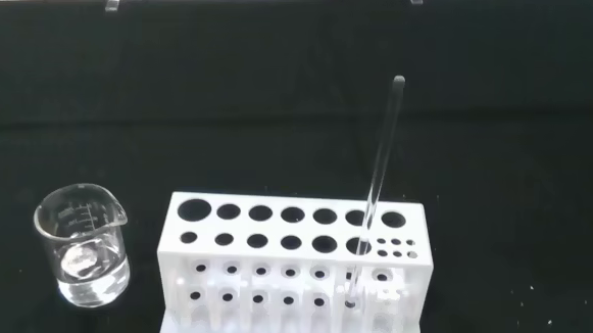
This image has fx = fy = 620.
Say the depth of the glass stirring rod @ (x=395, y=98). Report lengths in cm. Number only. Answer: 43.7
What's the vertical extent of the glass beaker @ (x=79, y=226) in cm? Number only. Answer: 9.4
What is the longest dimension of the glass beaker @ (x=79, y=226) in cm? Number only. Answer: 11.4
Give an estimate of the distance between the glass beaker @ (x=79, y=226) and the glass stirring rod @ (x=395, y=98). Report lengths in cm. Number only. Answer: 32.5
